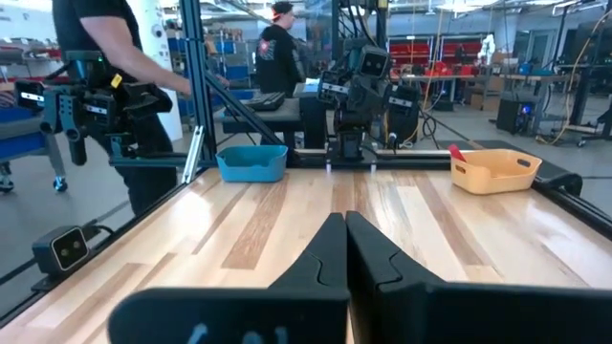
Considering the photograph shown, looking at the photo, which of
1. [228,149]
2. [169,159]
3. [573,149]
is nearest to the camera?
[228,149]

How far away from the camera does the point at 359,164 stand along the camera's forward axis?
0.748m

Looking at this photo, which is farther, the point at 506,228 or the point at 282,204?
the point at 282,204

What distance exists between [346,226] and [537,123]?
18.318ft

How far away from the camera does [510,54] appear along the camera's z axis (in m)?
4.545

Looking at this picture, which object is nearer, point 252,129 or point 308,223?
point 308,223

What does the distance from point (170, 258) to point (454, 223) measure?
1.425 feet

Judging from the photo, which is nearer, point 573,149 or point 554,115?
point 573,149

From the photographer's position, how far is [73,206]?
249.2cm

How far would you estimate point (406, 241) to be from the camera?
45.1 centimetres

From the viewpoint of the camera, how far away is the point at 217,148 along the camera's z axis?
2.818ft

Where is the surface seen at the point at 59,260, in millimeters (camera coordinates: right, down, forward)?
(-307, 104, 374)

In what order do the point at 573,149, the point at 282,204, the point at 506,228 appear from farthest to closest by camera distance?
the point at 573,149 > the point at 282,204 > the point at 506,228

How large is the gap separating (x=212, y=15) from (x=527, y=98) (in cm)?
474.2

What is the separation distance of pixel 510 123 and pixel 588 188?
221.5 cm

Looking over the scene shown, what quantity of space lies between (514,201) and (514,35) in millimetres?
5161

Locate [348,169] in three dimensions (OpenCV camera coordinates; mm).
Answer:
(93, -14, 760)

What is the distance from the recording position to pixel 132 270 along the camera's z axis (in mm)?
401

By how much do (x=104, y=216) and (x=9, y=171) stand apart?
1.382m

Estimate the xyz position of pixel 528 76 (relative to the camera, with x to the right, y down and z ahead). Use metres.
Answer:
(3.192, -1.445, 4.492)

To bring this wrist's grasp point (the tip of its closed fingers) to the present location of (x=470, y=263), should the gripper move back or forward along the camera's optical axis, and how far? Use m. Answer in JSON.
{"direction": "forward", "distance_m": 0.289}

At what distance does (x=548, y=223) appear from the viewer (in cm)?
48.6

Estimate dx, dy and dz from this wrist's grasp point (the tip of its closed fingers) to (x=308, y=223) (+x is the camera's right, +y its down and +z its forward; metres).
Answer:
(-0.014, 0.061, 0.402)

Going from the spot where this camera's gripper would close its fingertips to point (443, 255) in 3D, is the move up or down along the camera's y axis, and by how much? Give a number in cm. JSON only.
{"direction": "down", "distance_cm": 9.0}

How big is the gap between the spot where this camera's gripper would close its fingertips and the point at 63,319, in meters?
0.374

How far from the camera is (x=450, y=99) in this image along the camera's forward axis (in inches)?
199.90

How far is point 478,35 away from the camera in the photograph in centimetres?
458.5
